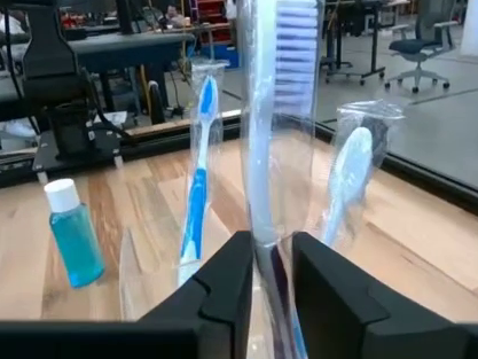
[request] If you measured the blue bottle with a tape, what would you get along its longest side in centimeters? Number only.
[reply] 9.4
